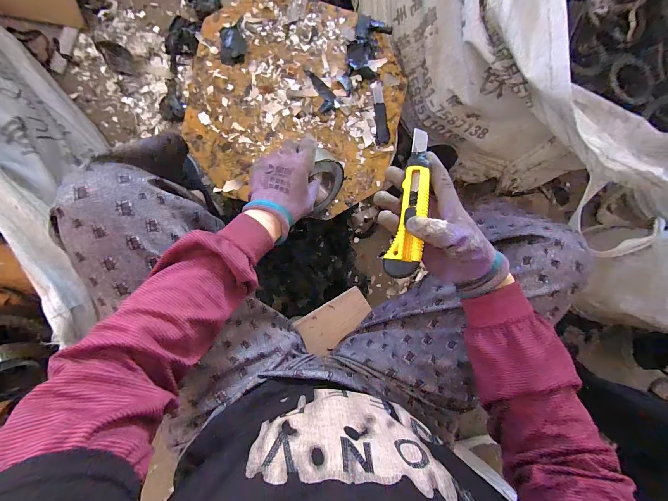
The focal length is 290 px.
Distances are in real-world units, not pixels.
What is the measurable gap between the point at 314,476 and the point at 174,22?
3.096 feet

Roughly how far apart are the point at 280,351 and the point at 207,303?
0.578 ft

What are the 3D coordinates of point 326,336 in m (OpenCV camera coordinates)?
(-0.014, 0.166, 0.551)

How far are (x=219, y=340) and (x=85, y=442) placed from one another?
18.9 cm

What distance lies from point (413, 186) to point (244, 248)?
8.42 inches

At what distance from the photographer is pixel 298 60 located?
0.498 metres

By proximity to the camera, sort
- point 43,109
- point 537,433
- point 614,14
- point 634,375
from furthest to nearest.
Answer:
point 634,375, point 614,14, point 43,109, point 537,433

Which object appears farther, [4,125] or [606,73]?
[606,73]

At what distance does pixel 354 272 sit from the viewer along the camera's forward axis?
32.24 inches

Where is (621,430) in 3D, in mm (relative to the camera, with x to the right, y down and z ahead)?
(593, 371, 592)

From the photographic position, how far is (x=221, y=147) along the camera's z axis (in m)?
0.500

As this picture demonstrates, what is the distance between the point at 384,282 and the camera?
0.839 meters

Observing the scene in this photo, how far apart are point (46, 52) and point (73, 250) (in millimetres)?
724

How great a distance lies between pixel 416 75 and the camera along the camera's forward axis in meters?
0.603

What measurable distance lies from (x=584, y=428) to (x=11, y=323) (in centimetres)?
88.5

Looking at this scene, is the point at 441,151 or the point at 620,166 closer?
the point at 620,166

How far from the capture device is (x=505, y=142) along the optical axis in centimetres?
63.8

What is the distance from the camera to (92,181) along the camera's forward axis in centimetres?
28.8

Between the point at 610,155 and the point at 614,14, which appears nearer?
the point at 610,155

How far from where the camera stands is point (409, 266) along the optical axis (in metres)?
0.337

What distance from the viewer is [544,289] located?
367 millimetres

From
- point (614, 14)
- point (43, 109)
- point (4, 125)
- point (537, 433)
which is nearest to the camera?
point (537, 433)

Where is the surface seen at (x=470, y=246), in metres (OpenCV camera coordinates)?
(0.141, -0.004, 0.297)
